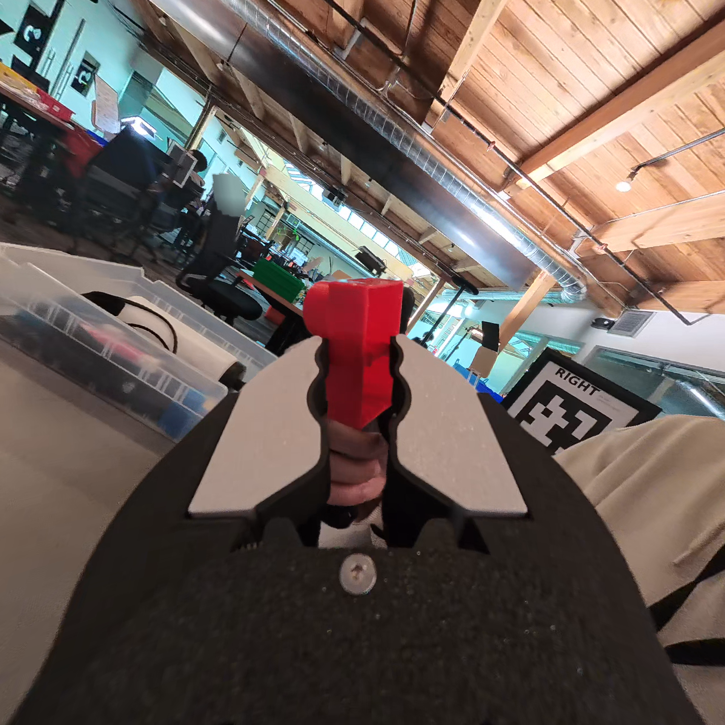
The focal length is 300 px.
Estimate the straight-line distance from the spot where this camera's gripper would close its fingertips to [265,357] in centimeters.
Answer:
43.6

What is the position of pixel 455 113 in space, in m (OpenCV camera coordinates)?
(0.885, -2.375, 2.905)

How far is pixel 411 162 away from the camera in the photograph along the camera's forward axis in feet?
12.81

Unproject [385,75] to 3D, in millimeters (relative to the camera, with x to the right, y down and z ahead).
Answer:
(269, -3326, 3523)

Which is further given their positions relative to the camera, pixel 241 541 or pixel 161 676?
pixel 241 541

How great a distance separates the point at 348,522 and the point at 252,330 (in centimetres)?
349.2

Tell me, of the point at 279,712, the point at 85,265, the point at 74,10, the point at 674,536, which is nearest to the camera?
the point at 279,712

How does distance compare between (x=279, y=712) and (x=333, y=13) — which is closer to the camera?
(x=279, y=712)

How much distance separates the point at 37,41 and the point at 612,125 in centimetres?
652.5

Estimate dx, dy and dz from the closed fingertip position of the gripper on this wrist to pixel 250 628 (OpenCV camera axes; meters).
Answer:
(-0.015, 0.048, -0.100)

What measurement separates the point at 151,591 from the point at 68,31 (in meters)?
7.69

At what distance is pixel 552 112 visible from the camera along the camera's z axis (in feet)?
9.56

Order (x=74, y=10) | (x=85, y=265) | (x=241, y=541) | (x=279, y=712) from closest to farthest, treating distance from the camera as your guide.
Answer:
1. (x=279, y=712)
2. (x=241, y=541)
3. (x=85, y=265)
4. (x=74, y=10)

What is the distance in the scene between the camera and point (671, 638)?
0.850ft

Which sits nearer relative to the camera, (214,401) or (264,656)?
(264,656)

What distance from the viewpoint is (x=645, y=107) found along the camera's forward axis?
2024 millimetres

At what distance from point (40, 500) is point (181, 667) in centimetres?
30.7

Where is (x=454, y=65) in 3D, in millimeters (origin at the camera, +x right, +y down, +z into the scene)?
(796, -2568, 2634)

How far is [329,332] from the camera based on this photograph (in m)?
0.13

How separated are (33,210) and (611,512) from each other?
12.791ft

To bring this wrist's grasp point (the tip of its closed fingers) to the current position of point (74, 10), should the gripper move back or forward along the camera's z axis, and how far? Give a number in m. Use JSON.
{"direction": "forward", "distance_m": 4.203}

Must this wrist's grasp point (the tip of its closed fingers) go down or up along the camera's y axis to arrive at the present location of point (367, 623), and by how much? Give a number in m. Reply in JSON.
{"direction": "down", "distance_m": 0.047}

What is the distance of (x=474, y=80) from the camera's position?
310.8 cm

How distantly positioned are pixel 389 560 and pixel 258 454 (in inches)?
1.53

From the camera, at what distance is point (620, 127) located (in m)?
2.24

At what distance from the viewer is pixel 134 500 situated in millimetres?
64

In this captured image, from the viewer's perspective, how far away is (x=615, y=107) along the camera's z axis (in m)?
2.32
